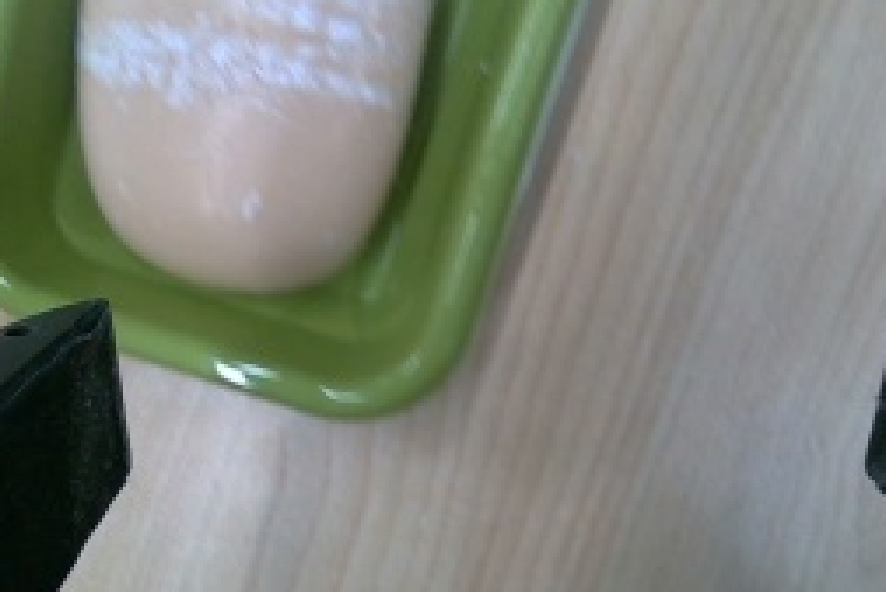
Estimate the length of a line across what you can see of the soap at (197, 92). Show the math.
Real span ≈ 5.9 cm
Opposite edges: (78, 92), (414, 92)
Span in pixels = 414 − 78 = 336 px
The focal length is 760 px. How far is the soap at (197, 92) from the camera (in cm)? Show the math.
Depth = focal length × real span ÷ span in pixels = 760 × 5.9 ÷ 336 = 13.3 cm
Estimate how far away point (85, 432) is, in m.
0.082
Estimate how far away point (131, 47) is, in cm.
12.7
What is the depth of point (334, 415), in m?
0.130
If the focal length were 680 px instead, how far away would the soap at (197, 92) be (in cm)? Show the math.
Depth = focal length × real span ÷ span in pixels = 680 × 5.9 ÷ 336 = 11.9 cm
